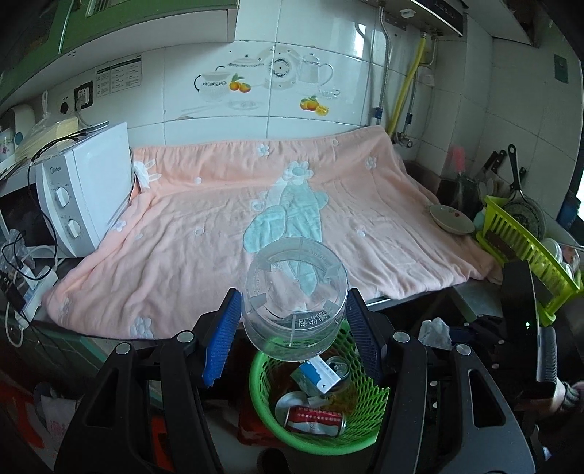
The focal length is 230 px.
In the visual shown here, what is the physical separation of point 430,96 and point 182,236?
101.3 cm

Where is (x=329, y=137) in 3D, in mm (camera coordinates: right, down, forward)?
(121, -330, 702)

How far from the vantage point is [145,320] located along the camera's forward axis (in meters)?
0.27

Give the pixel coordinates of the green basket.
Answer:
(321, 434)

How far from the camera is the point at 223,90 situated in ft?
1.76

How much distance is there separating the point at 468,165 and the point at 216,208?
3.342 ft

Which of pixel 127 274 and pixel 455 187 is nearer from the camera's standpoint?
pixel 127 274

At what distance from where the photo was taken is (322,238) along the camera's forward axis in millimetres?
513

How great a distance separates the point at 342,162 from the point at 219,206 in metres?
0.42

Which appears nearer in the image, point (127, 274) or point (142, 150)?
point (127, 274)

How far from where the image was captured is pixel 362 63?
0.57 meters

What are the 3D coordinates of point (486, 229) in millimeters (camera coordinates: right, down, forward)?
(570, -16, 485)

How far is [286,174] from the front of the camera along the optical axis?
2.342ft

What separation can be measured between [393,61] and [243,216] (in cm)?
75.6

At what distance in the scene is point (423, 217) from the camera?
0.65 metres

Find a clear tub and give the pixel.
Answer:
(295,297)

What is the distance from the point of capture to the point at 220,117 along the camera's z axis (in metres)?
0.58

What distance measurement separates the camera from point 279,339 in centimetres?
11.7

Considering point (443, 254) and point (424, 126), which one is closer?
point (443, 254)
